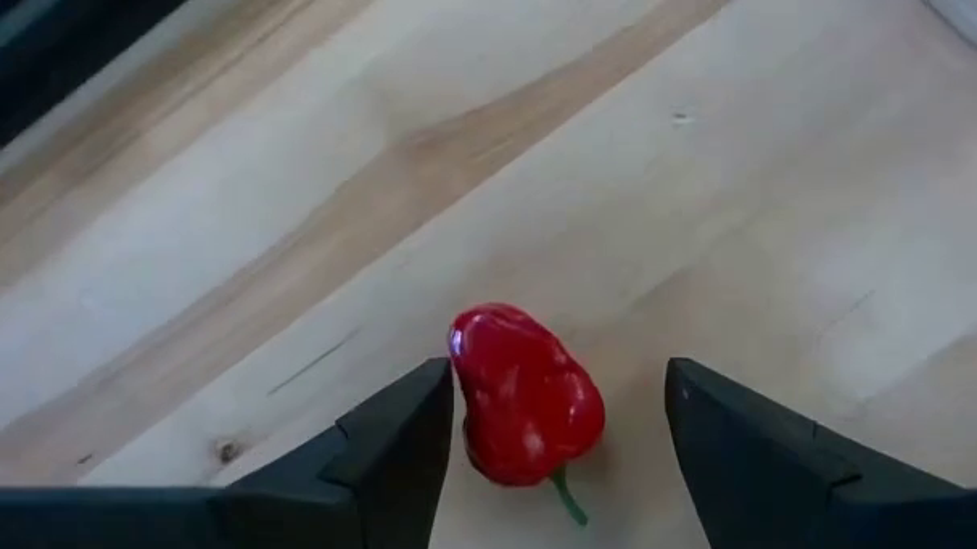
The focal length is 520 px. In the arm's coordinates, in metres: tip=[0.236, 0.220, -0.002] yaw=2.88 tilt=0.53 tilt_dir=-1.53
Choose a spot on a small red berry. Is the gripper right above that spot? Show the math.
Small red berry: at (527, 400)
Going straight down, the gripper lands at: (566, 384)
Gap right in the picture ≈ -0.006 m
Gap up in the picture ≈ -0.003 m
Picture right, in the arm's axes = (cos(yaw), sin(yaw)) = (cos(2.88), sin(2.88)) = (-0.966, 0.259)
Picture up, in the arm's axes = (-sin(yaw), cos(yaw)) = (-0.259, -0.966)
Move = gap right * picture right + gap up * picture up = -0.006 * (-0.966, 0.259) + (-0.003) * (-0.259, -0.966) = (0.007, 0.001) m
Target = tip + move = (0.236, 0.220) + (0.007, 0.001) = (0.243, 0.221) m
Distance to move = sqrt(0.007^2 + 0.001^2) = 0.007 m
Lined up (within 0.02 m)? 0.007 < 0.02, so yes
